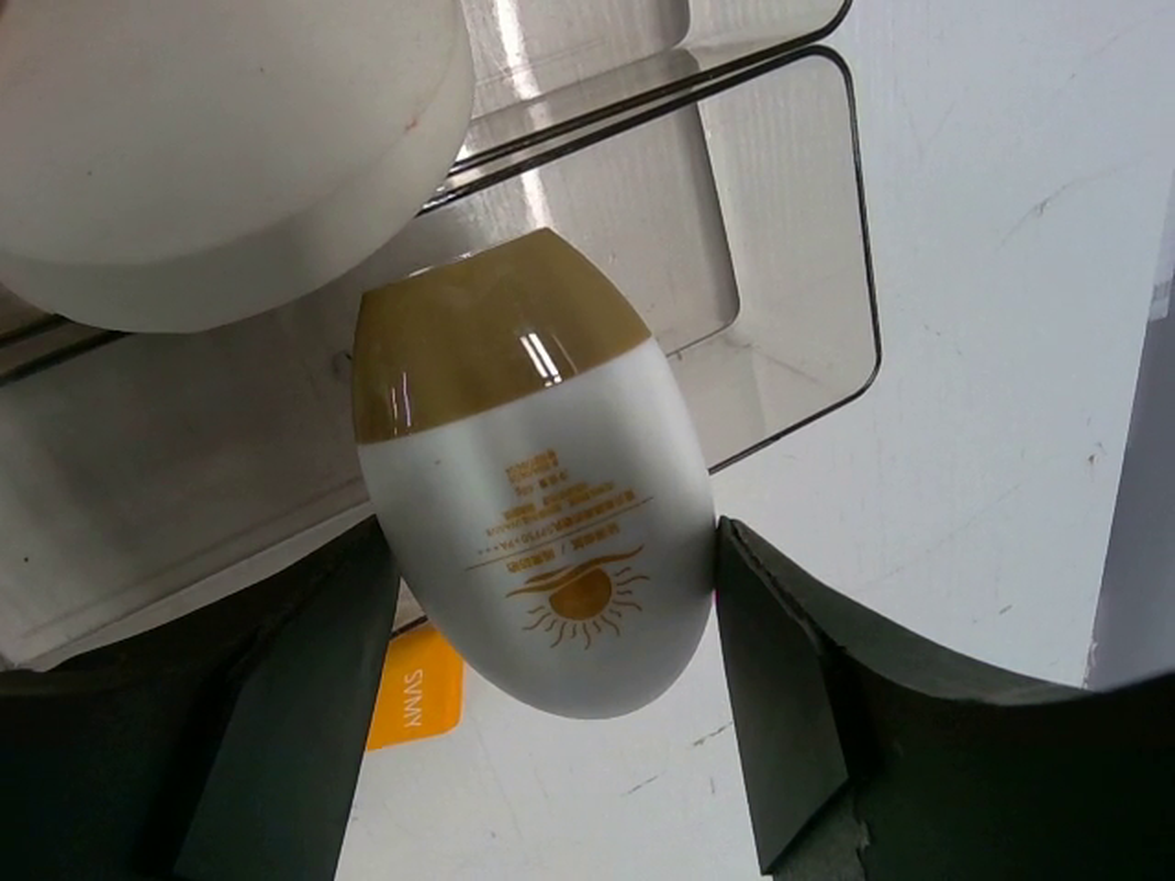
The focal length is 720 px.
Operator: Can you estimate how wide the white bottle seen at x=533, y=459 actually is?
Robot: 5.7 centimetres.
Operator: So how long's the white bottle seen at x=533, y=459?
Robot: 9.0 centimetres.
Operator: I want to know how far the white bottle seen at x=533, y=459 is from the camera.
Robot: 11.6 centimetres.
